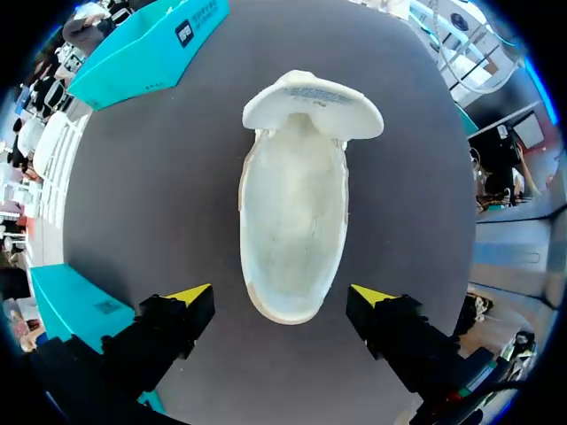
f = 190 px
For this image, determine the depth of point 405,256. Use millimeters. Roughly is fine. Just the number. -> 230
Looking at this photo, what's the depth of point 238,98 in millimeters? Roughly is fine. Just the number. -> 244
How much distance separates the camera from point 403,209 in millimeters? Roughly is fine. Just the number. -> 235
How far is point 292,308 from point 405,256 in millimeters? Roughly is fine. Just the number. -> 211
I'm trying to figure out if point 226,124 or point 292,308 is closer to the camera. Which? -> point 292,308
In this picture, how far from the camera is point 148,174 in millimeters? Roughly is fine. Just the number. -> 233
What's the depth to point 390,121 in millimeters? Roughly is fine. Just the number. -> 245
